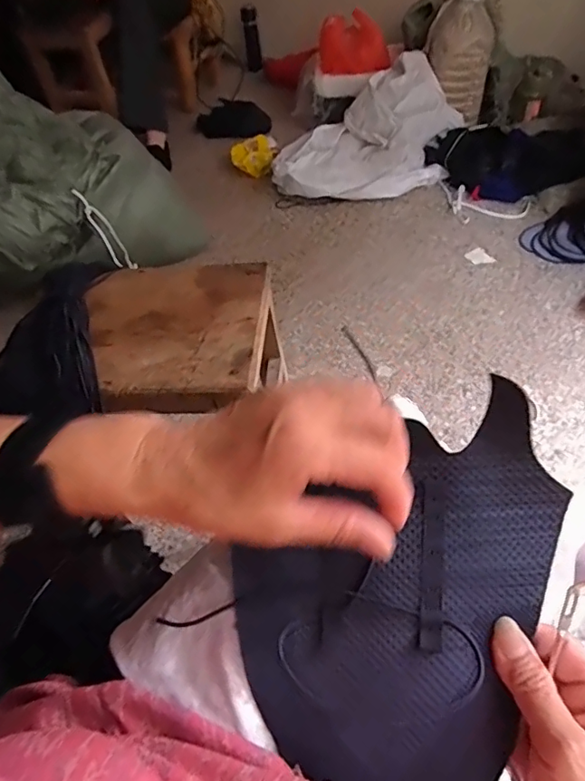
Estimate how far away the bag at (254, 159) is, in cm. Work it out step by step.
Endpoints: (229, 152), (278, 152)
Physical span ≈ 15.3 cm
Span in the image = 278 - 229 = 49 px
Focal length ≈ 510 px
Distance = focal length × physical span / span in the image = 510 × 15.3 / 49 = 159.2 cm
